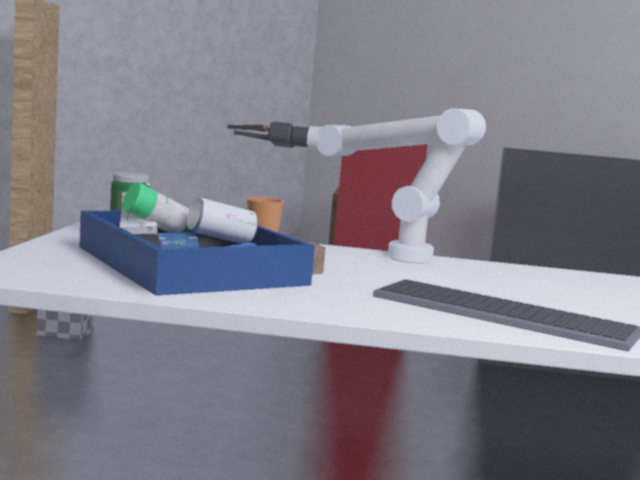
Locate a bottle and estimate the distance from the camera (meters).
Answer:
[156, 208], 1.551 meters

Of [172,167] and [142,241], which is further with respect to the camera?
[172,167]

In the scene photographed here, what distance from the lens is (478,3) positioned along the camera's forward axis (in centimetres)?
416.1

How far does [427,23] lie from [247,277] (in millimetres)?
3349

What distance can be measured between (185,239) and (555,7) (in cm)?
283.6

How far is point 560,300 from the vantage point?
1.55 m

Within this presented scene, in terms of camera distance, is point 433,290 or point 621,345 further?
point 433,290

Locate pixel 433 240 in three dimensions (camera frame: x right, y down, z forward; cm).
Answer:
(61.7, 0.3, 447.2)

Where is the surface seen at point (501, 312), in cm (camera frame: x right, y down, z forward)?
(29.8, 11.9, 135.0)

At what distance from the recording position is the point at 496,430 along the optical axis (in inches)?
108.53

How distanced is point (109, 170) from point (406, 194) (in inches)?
122.21

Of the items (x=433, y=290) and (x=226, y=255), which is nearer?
(x=226, y=255)

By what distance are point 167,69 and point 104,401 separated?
2457 millimetres

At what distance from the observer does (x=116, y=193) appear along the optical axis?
5.612ft

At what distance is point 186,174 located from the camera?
4852 millimetres

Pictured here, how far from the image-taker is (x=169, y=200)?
1578mm

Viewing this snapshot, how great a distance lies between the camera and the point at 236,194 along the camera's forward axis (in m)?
5.09

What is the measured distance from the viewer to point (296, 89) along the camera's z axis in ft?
17.10
